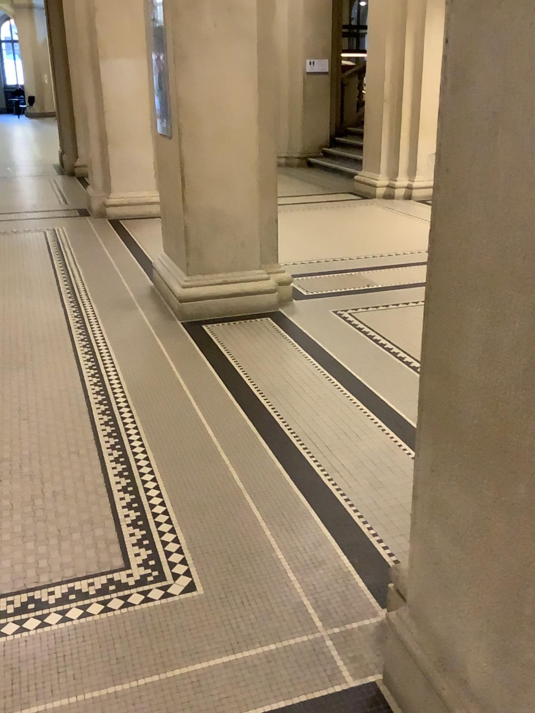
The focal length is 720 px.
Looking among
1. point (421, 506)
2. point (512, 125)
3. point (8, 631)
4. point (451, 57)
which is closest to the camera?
point (512, 125)

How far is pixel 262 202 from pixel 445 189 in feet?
11.9

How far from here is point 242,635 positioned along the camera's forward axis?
7.03 feet

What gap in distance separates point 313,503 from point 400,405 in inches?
38.3

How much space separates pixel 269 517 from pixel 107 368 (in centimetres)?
171

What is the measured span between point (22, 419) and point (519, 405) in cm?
275

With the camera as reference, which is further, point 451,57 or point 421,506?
point 421,506

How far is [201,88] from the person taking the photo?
4519 millimetres

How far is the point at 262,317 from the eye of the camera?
4.79 metres

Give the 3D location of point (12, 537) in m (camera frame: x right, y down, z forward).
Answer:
(-0.91, 0.65, 2.60)

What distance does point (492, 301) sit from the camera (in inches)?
52.0

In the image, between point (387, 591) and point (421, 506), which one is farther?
point (387, 591)

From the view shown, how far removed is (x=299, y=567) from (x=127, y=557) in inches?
23.3

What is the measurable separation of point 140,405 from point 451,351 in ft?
7.78

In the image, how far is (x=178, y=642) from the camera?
212 centimetres

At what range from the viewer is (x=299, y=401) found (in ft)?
11.9

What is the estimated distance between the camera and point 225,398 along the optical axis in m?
3.69

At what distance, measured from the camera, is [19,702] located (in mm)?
1926

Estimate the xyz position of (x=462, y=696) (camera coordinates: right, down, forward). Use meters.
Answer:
(0.43, 0.76, 1.60)

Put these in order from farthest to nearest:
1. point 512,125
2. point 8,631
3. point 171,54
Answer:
point 171,54 → point 8,631 → point 512,125

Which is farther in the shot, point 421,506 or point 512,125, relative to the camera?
point 421,506

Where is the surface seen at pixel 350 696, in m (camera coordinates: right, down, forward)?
(0.22, 0.90, 1.92)

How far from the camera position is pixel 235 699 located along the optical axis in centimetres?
192
